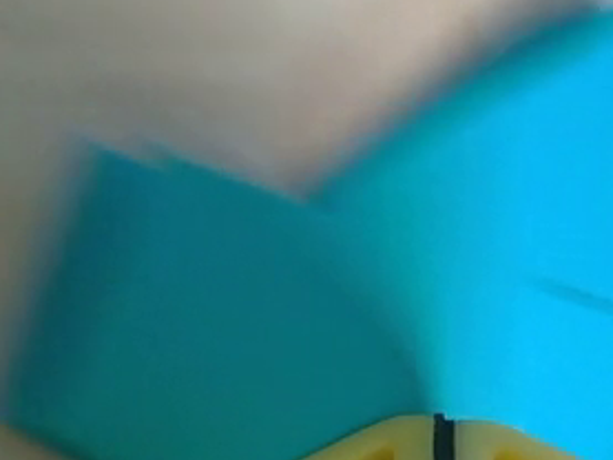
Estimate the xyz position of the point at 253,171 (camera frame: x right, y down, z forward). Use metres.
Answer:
(-0.004, -0.005, 0.076)

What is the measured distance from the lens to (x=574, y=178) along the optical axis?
0.338 ft

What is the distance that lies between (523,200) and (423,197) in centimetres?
1.6

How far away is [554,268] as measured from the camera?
0.341 feet

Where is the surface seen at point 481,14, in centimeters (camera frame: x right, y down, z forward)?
(1.9, -2.3, 9.0)

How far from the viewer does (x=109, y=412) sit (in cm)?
7.2

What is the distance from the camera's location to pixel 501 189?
9.4cm

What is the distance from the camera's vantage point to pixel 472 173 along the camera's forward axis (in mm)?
90

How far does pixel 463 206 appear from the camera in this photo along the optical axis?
0.091 metres

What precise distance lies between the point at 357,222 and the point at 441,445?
23mm

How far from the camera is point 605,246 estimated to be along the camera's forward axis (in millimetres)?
111

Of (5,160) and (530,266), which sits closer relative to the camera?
(5,160)

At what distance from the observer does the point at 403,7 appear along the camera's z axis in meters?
0.083

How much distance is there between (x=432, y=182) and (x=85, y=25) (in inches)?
1.50

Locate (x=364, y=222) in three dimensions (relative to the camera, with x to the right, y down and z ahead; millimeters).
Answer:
(6, -1, 83)

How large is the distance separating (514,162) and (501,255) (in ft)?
0.035

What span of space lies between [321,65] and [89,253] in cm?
2.6

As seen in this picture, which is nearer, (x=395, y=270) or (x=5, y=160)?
(x=5, y=160)

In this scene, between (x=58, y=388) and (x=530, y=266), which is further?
(x=530, y=266)

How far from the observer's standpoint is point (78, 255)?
67 millimetres

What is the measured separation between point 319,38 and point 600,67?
0.042m
